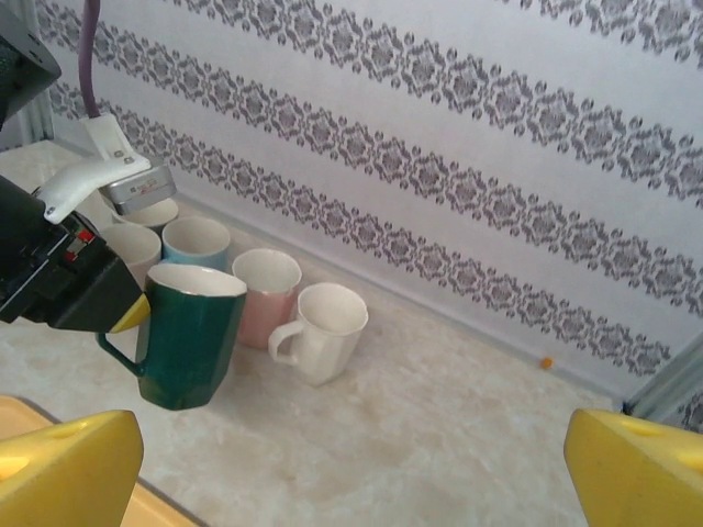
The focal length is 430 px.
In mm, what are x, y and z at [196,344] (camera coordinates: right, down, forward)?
(-124, 60, 342)

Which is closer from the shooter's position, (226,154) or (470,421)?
(470,421)

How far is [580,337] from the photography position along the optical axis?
2.223ft

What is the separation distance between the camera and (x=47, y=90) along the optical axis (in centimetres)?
81.6

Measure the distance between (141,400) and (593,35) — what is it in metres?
0.655

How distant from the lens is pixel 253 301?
0.494 m

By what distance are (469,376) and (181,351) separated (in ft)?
1.403

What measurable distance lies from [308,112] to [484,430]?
51.9 cm

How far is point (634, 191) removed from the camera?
0.551 metres

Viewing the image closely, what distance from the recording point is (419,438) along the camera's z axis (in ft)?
1.715

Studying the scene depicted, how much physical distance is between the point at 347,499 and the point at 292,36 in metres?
0.599

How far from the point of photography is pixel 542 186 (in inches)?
23.24

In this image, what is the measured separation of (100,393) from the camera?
462mm

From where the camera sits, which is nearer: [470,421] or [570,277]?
[470,421]

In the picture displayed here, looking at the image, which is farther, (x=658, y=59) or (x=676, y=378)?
(x=676, y=378)

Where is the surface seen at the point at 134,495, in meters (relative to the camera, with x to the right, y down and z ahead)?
(-0.198, 0.207, 0.389)

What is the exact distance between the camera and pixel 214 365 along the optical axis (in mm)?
363

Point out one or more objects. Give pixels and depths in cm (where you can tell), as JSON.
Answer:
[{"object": "pink mug", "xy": [264, 296], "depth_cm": 48.9}, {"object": "white mug", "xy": [324, 331]}]
